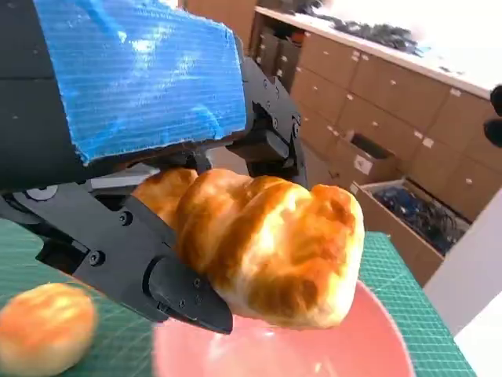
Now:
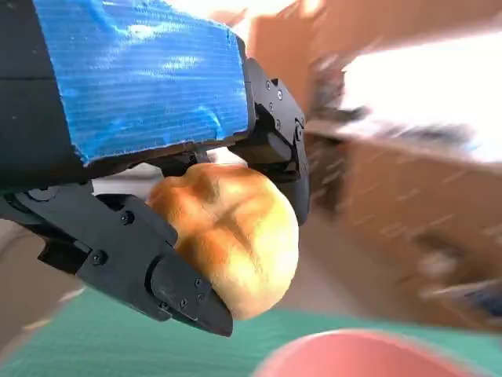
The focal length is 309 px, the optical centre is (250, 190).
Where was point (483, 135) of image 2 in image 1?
[437, 37]
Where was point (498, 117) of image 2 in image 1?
[455, 18]
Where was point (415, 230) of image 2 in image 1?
[356, 130]
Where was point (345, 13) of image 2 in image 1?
out of view
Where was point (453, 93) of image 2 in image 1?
out of view
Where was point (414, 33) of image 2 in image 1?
out of view
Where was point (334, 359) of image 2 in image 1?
hidden
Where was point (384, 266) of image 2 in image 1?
[325, 161]
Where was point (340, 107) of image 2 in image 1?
out of view
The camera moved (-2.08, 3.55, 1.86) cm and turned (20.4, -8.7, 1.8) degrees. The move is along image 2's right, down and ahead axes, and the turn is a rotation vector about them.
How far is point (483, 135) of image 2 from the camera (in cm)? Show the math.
In image 1: (437, 37)
Lens distortion: small
Corrected for the turn = (437, 37) rotated by (-20.4, 8.7, -1.8) degrees = (479, 143)
Parallax in y = 143 - 135 = 8 px, too small to triangulate
Depth: about 194.1 cm
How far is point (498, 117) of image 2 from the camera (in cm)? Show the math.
In image 1: (455, 18)
Lens distortion: small
Corrected for the turn = (455, 18) rotated by (-20.4, 8.7, -1.8) degrees = (493, 125)
Parallax in y = 125 - 117 = 8 px, too small to triangulate
Depth: about 185.5 cm
